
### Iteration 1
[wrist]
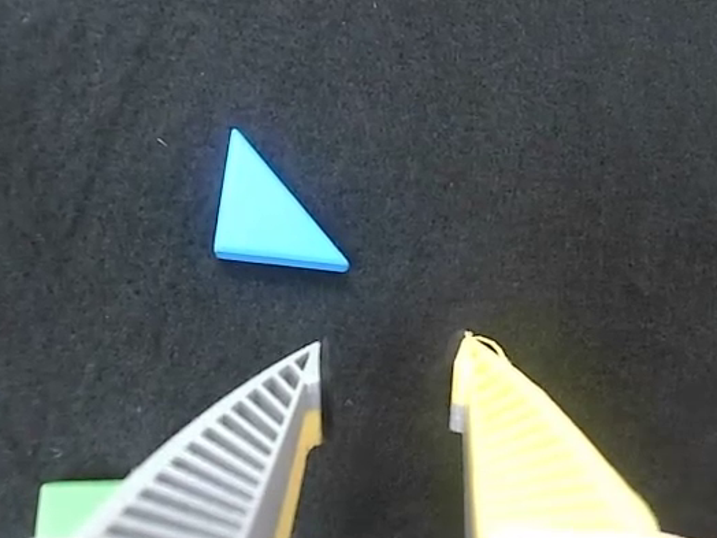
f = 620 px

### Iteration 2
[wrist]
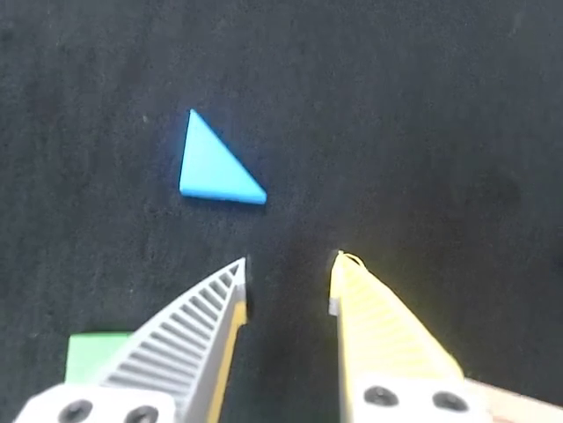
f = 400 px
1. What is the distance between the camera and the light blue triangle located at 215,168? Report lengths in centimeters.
15.8
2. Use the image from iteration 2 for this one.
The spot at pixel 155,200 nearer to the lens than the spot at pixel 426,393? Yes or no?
No.
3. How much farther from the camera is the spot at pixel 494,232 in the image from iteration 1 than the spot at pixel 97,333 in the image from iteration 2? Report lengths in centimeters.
2.7
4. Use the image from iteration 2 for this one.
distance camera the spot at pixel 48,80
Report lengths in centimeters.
16.8
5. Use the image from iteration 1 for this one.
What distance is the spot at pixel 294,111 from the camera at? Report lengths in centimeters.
17.6
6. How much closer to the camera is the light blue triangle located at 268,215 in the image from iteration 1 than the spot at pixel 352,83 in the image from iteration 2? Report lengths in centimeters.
2.8
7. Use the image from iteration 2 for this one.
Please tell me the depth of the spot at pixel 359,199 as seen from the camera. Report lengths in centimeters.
17.3
